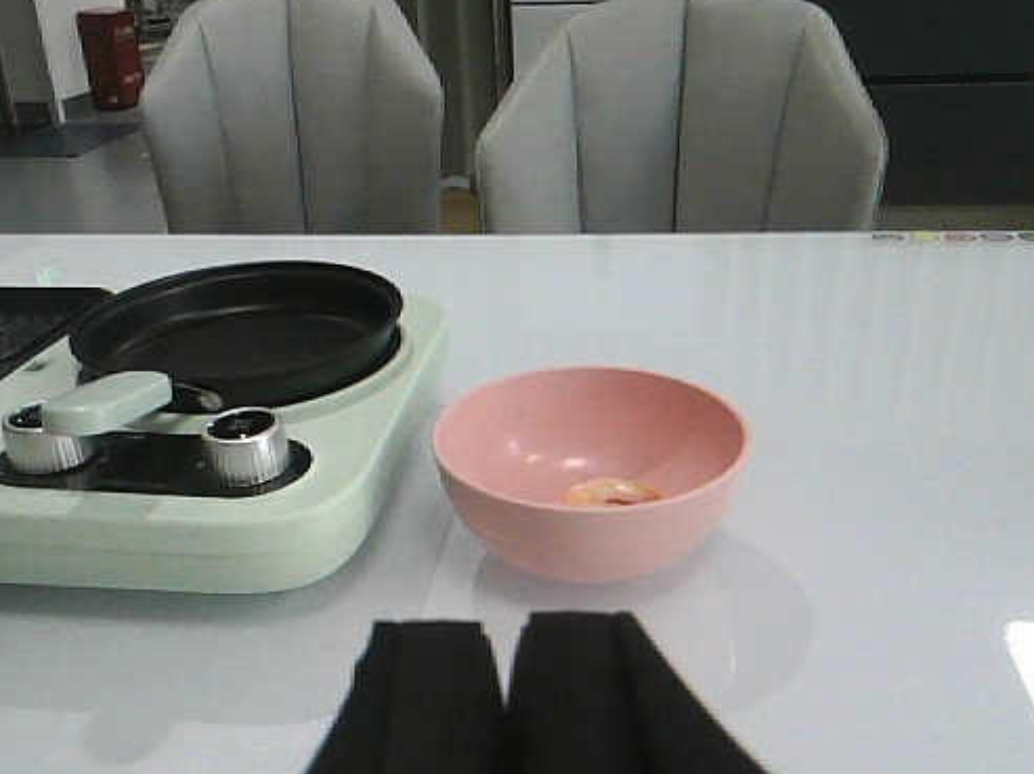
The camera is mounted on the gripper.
What gripper opening do I need for the pink bowl?
Answer: 4.5 inches
